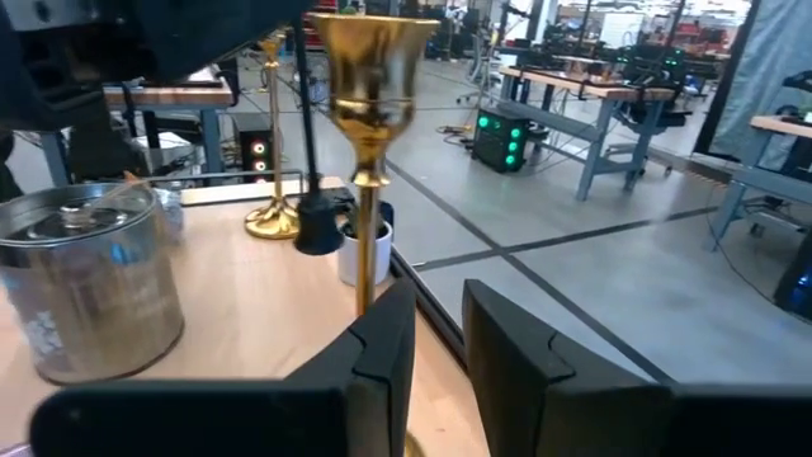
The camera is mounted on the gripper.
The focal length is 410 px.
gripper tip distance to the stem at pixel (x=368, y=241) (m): 0.034
